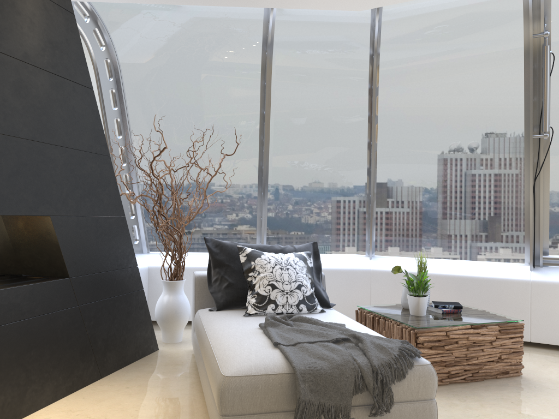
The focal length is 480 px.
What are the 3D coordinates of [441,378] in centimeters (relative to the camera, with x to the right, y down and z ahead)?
(115, 120, 343)

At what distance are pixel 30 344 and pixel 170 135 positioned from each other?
116 inches

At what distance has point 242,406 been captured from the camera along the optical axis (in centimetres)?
230

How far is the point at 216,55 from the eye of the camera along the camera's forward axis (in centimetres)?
505

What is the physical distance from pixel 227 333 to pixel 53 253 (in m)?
1.21

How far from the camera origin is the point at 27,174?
9.11 ft

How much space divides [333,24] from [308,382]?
3.71 m

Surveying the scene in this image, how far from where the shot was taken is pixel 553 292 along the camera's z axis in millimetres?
4413

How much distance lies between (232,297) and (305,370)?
1475 millimetres

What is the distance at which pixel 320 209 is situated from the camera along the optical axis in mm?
5613

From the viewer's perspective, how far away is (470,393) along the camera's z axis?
3279 millimetres

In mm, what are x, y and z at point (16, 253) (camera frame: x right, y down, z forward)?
(-1719, 290, 3160)

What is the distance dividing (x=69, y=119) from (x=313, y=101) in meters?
2.82

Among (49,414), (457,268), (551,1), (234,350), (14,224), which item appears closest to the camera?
(234,350)

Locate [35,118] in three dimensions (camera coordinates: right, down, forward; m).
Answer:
(-1.43, -0.53, 2.83)

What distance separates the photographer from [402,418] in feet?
8.15

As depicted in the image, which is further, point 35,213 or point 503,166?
point 503,166

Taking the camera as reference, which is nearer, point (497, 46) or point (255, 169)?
point (497, 46)

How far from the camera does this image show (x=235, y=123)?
17.4ft

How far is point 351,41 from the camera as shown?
500 centimetres

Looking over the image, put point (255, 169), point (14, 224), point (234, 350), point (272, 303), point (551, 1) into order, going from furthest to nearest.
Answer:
point (255, 169) > point (551, 1) > point (272, 303) > point (14, 224) > point (234, 350)

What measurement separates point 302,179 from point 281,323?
268cm

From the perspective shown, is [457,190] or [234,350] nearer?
[234,350]
